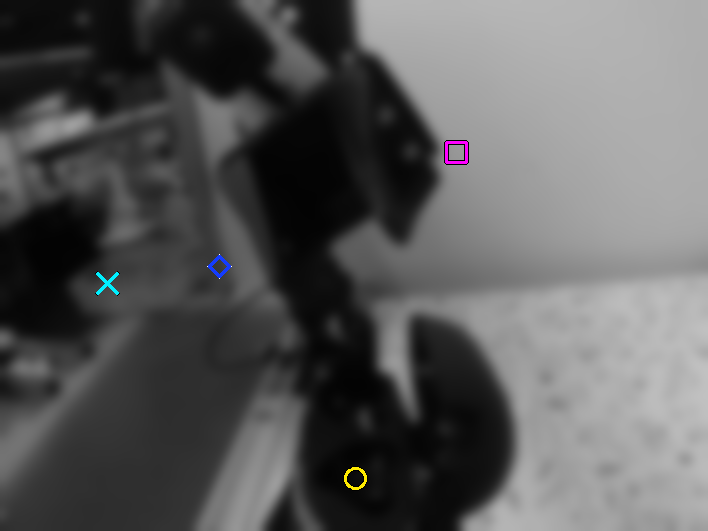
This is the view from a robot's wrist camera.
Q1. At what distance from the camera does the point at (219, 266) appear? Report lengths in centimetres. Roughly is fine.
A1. Approximately 83 cm.

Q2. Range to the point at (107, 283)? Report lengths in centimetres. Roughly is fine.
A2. Approximately 82 cm.

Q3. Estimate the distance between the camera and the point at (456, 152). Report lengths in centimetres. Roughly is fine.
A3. Approximately 69 cm.

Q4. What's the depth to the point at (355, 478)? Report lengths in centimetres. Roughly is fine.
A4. Approximately 8 cm.

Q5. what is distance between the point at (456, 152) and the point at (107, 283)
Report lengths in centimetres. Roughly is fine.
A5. Approximately 74 cm.

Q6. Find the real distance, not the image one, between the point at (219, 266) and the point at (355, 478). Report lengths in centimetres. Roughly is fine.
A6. Approximately 80 cm.

